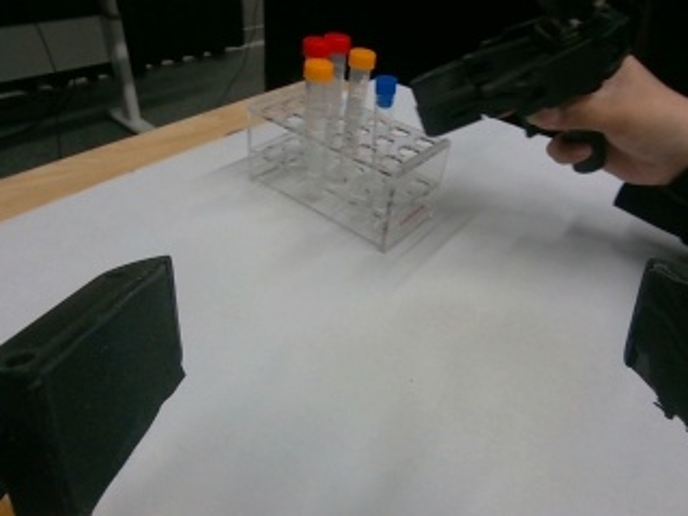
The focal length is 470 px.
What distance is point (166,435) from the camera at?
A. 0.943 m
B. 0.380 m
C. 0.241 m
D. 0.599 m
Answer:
C.
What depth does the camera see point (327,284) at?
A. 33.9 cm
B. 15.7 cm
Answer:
A.
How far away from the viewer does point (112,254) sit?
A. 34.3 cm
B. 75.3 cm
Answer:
A.
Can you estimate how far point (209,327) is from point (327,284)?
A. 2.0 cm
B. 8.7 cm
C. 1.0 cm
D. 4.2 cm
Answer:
B.
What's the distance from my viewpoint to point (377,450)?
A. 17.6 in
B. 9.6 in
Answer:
B.
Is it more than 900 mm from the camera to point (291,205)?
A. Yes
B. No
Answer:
B.
